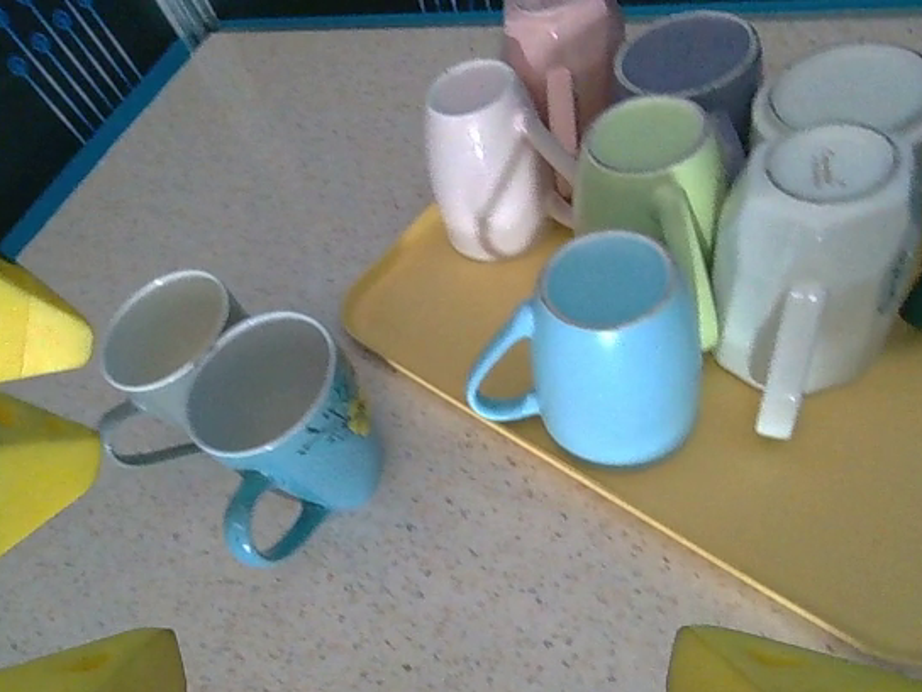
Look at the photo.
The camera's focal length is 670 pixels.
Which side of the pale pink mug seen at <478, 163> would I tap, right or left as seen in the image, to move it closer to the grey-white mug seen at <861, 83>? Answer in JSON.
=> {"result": "left"}
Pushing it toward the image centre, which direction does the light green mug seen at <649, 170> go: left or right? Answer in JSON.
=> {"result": "left"}
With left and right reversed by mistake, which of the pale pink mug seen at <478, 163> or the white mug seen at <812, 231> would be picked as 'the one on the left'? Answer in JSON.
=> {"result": "the white mug"}
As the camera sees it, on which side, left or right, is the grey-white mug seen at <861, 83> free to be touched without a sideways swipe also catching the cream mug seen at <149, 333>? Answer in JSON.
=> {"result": "right"}
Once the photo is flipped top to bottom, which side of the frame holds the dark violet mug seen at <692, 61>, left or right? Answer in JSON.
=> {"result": "right"}
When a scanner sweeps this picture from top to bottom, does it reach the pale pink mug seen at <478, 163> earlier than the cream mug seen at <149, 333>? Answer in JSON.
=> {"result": "yes"}
